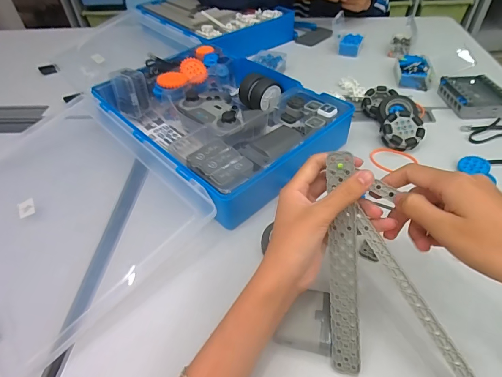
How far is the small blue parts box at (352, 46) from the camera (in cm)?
78.6
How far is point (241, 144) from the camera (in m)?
0.51
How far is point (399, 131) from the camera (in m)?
0.51
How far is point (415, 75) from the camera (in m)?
0.66
